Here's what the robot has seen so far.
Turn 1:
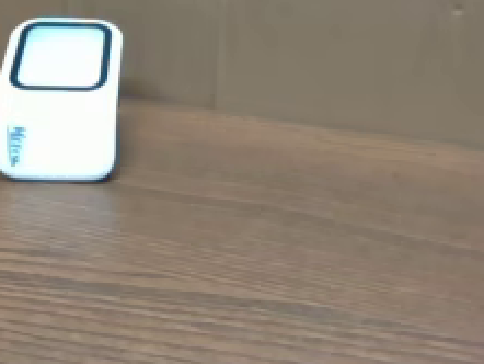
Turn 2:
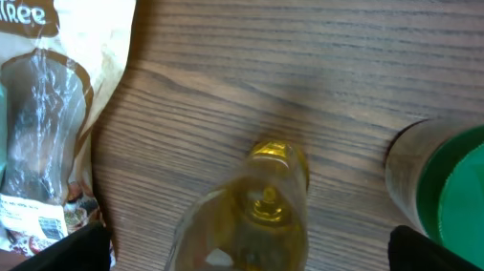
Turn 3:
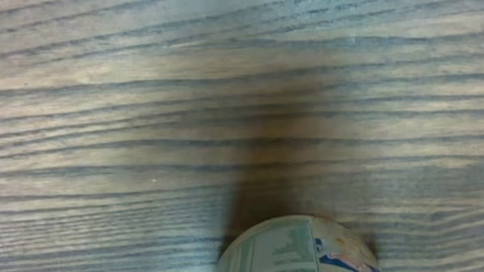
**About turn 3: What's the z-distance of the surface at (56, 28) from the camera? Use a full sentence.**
The surface at (56, 28) sits 15.3 centimetres from the camera.

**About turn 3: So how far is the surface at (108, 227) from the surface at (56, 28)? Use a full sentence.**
Measured in 3D, the distance from the surface at (108, 227) to the surface at (56, 28) is 7.6 centimetres.

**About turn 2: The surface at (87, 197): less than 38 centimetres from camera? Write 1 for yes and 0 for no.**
1

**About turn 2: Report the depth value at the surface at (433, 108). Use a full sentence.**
From where the picture was taken, the surface at (433, 108) is about 18.9 centimetres away.

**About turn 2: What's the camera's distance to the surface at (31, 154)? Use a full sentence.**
Looking through the camera, the surface at (31, 154) is about 19.8 centimetres away.

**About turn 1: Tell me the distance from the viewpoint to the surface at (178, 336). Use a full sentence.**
Seen from the camera, the surface at (178, 336) lies at a depth of 38.2 centimetres.

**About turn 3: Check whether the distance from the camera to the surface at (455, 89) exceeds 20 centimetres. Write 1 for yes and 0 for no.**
0

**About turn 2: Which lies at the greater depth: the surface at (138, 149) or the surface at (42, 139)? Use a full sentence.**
Comparing how far the surface at (138, 149) and the surface at (42, 139) are from the camera, the farther is the surface at (138, 149).

